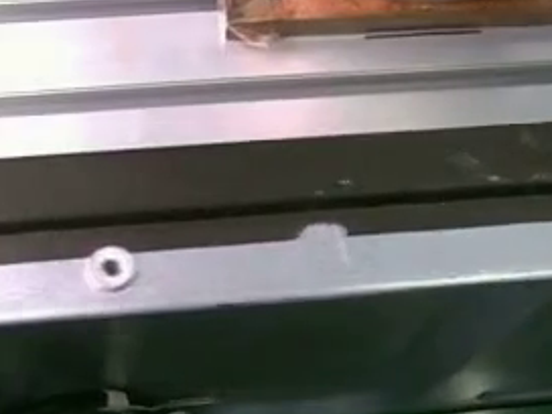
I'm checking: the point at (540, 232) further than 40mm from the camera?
Yep.

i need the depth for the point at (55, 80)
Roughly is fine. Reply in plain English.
The point at (55, 80) sits about 290mm away.

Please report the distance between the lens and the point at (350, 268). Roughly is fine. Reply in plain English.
Roughly 88mm from the viewpoint.

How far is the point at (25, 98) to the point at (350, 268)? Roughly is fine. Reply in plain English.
roughly 225mm

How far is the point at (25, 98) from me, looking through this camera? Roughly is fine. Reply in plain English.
286mm from the camera.

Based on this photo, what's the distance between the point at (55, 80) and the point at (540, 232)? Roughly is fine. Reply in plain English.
It comes to 231mm.

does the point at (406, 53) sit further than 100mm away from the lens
Yep.

